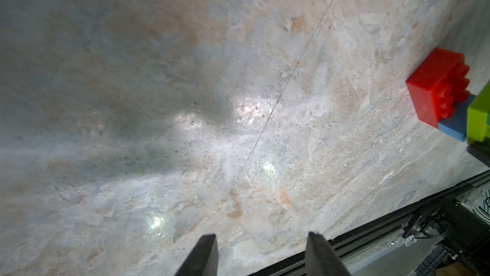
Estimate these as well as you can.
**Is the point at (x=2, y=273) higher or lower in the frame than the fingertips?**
Lower

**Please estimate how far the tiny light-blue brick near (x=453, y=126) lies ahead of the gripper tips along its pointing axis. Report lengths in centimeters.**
~8.8 cm

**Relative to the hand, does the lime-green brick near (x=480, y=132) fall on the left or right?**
Right

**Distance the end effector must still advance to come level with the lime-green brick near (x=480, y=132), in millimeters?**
~75 mm

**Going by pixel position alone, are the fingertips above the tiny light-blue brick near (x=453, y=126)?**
No

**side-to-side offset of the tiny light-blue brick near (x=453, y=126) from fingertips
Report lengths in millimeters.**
158 mm to the right

